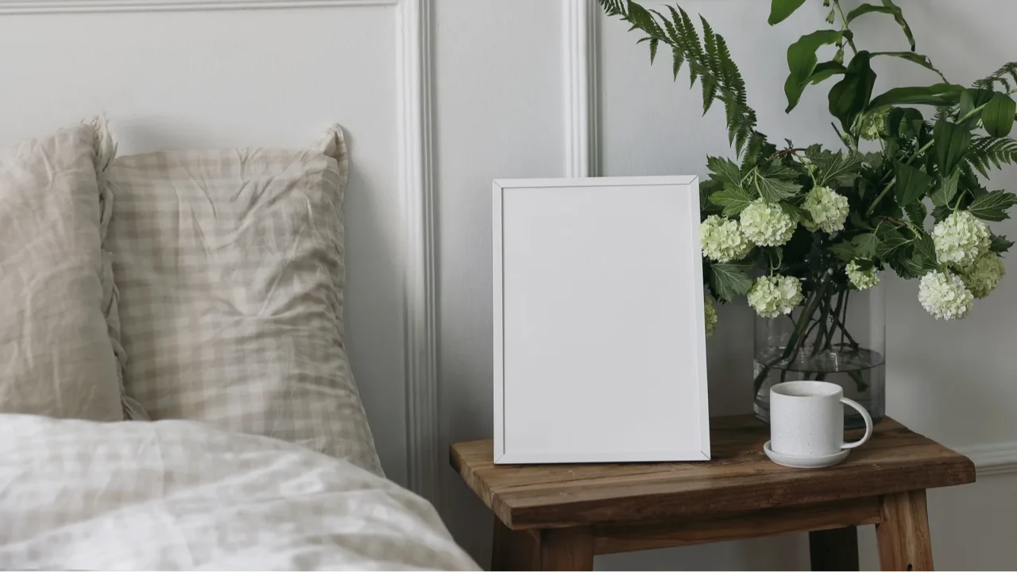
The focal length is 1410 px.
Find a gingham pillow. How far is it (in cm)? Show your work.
Position in the image: (240, 291)
Edges: (185, 151), (301, 444)
Size in the image = sqrt((301 - 185)**2 + (444 - 151)**2) = 315 px
Real size ~ 34.7 cm
Distance = focal length * real size / size in the image = 1410 * 34.7 / 315 = 155.3 cm
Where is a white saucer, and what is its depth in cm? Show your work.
Position in the image: (805, 459)
Edges: (766, 455), (845, 458)
Size in the image = sqrt((845 - 766)**2 + (458 - 455)**2) = 79 px
Real size ~ 8.6 cm
Distance = focal length * real size / size in the image = 1410 * 8.6 / 79 = 153.5 cm
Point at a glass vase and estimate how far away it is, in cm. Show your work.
Position in the image: (827, 349)
Edges: (755, 362), (885, 339)
Size in the image = sqrt((885 - 755)**2 + (362 - 339)**2) = 132 px
Real size ~ 15.9 cm
Distance = focal length * real size / size in the image = 1410 * 15.9 / 132 = 169.8 cm
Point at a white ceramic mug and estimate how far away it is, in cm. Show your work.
Position in the image: (810, 419)
Edges: (770, 413), (871, 427)
Size in the image = sqrt((871 - 770)**2 + (427 - 413)**2) = 102 px
Real size ~ 11.2 cm
Distance = focal length * real size / size in the image = 1410 * 11.2 / 102 = 154.8 cm
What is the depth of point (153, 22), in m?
1.624
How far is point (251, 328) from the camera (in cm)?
152.1
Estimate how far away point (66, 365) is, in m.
1.393
